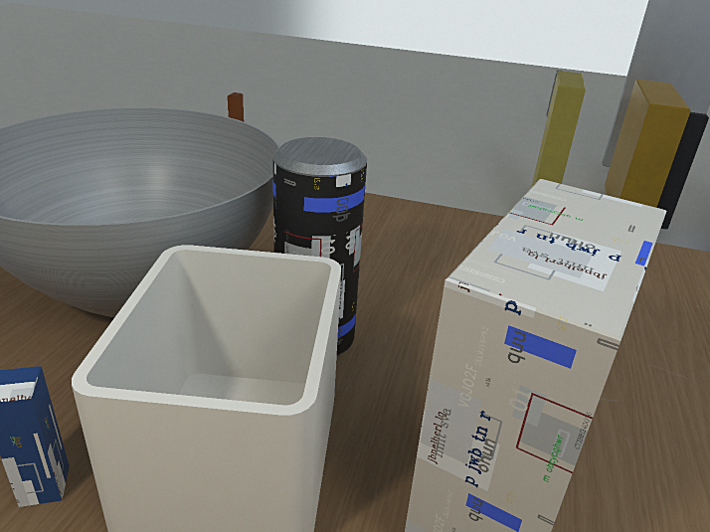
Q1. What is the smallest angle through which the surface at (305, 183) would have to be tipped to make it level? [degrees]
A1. 90°

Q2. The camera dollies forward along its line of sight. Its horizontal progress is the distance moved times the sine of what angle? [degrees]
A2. 59°

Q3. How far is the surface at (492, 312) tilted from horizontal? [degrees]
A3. 90°

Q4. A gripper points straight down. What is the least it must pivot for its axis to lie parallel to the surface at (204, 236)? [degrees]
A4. 13°

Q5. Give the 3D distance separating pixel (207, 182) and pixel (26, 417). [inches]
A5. 10.3 in

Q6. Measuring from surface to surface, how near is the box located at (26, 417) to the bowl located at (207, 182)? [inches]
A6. 2.6 in

